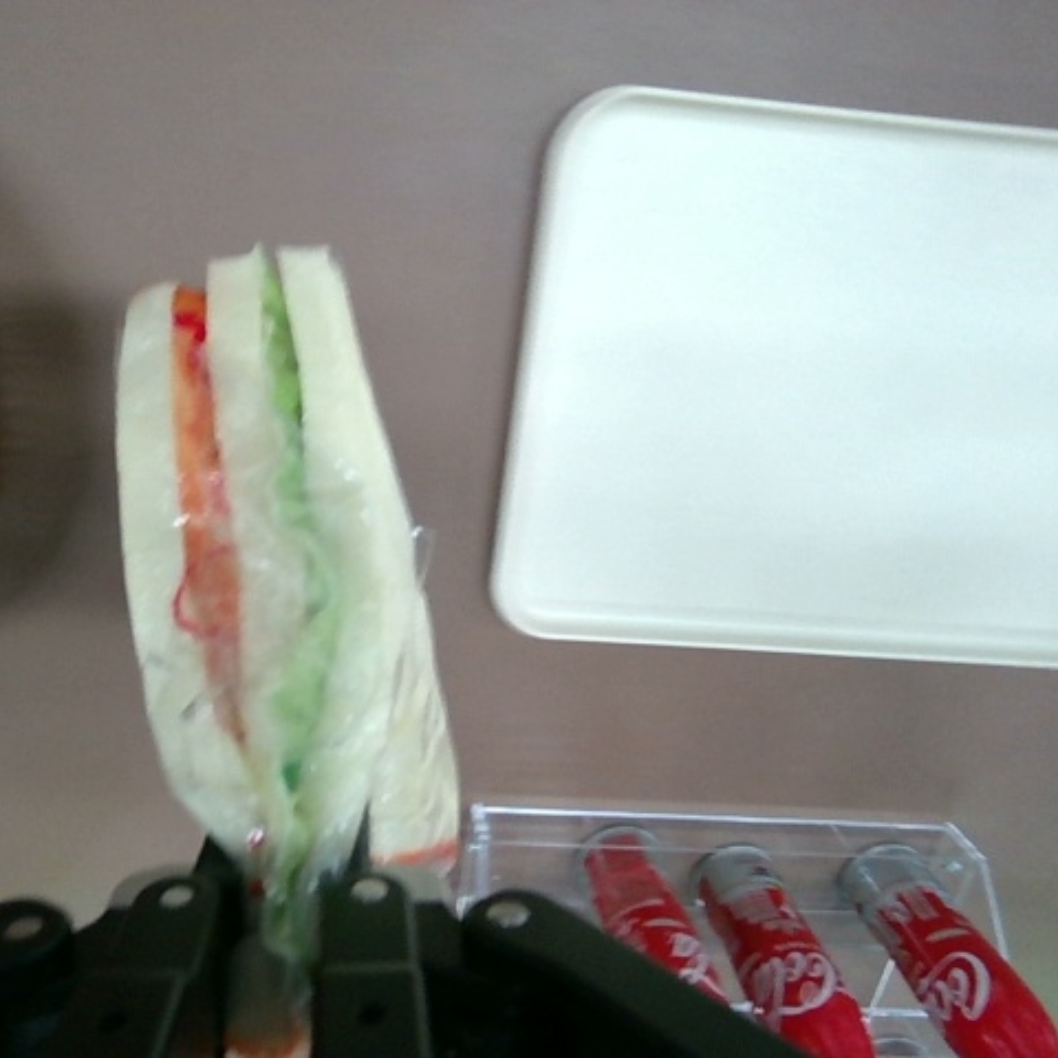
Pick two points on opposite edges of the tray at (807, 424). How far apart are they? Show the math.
Real size ≈ 27.3 cm
Edge pixels: (796, 652), (827, 108)
Size in pixels = √((827 - 796)² + (652 - 108)²) = 545 px
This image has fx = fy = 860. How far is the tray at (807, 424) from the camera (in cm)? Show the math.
Distance = focal length × real size / size in pixels = 860 × 27.3 / 545 = 43.1 cm
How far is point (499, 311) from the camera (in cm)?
40.3
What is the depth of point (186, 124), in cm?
36.8
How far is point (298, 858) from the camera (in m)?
0.120
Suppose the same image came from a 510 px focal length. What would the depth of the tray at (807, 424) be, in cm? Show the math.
Distance = focal length × real size / size in pixels = 510 × 27.3 / 545 = 25.5 cm
